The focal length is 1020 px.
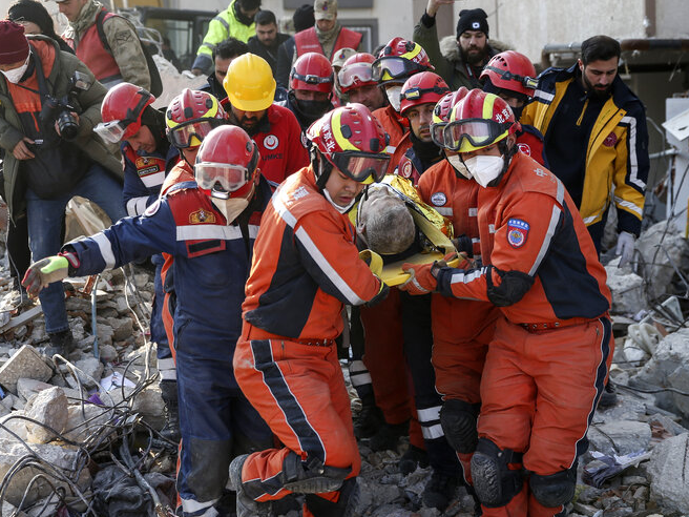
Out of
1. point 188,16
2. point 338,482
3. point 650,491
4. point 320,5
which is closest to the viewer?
point 338,482

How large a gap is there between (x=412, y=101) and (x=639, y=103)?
4.69 feet

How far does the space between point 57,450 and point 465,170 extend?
2.52 m

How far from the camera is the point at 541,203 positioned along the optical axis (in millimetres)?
4115

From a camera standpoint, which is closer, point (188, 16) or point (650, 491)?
point (650, 491)

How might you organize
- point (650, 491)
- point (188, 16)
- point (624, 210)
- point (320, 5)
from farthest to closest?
1. point (188, 16)
2. point (320, 5)
3. point (624, 210)
4. point (650, 491)

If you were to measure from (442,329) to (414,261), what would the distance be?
466 mm

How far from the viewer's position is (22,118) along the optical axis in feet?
20.3

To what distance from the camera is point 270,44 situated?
7.77 meters

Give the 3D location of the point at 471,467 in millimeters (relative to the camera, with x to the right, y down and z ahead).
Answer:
(525, 865, 4224)

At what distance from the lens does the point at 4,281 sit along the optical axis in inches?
303

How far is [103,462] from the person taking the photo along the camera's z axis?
5.43 m

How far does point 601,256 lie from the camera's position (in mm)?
9928

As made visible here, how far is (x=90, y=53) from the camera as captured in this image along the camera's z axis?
733cm

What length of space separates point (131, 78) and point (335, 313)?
349cm

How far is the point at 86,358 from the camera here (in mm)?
6421

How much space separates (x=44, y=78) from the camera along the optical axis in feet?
20.3

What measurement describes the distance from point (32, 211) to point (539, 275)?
3.49 m

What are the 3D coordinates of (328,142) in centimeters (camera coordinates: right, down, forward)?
(-6, -45, 399)

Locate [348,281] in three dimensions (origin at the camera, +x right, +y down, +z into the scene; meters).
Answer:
(0.01, 0.09, 3.97)

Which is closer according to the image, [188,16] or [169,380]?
[169,380]

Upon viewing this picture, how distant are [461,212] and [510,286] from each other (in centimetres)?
75

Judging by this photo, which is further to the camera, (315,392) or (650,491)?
(650,491)
